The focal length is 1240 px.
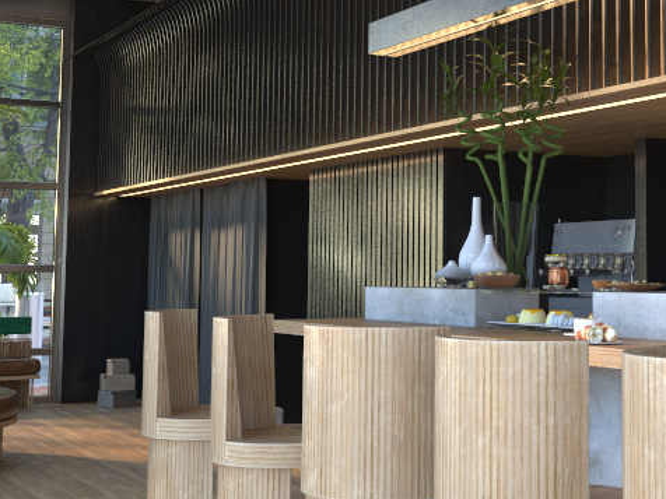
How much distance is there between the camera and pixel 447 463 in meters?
2.92

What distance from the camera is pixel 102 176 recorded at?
42.0 ft

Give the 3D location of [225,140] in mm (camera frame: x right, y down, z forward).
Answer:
(-793, -829, 9604)

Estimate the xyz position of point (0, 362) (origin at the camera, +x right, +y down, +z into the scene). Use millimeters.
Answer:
(-2974, 1010, 12123)

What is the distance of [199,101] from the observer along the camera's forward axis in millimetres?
10158

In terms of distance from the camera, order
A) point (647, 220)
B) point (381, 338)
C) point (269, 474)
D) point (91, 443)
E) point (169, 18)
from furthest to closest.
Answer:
point (169, 18)
point (91, 443)
point (647, 220)
point (269, 474)
point (381, 338)

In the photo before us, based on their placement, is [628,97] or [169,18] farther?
[169,18]

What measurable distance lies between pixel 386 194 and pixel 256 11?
1828 millimetres

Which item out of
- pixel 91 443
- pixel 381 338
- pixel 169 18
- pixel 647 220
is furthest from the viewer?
pixel 169 18

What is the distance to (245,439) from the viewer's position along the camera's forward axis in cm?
430

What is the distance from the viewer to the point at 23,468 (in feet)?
28.3

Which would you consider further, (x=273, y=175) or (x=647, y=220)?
(x=273, y=175)

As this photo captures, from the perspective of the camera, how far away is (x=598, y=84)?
528 centimetres

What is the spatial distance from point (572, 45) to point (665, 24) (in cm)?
70

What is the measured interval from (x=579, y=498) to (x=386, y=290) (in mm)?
3020

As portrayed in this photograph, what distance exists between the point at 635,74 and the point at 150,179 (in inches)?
274

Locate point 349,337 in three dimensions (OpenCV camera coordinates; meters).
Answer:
(0.05, 0.24, 3.54)

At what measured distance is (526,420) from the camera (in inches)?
109

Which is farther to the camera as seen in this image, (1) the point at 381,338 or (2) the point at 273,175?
(2) the point at 273,175

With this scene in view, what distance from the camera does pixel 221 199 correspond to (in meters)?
11.1

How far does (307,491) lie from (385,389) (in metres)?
0.40

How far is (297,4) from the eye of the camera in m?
8.34

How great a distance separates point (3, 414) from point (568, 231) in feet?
12.4
